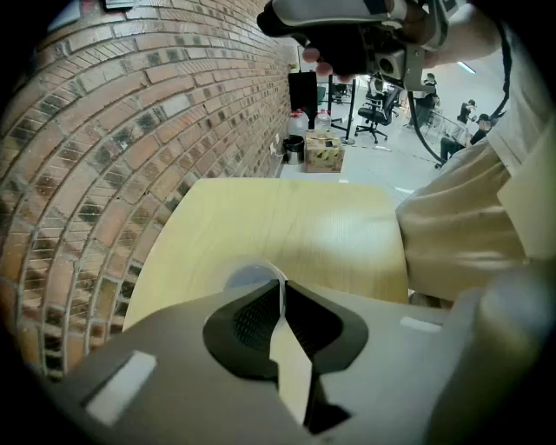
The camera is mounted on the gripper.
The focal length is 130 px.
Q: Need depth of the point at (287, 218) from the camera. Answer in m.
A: roughly 0.278 m
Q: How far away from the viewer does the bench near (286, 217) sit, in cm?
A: roughly 28.0 cm
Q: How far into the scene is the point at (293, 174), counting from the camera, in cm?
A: roughly 151.8 cm
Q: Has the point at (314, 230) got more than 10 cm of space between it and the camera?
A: yes
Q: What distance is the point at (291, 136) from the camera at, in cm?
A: roughly 151.3 cm
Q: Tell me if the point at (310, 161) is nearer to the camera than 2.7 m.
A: yes
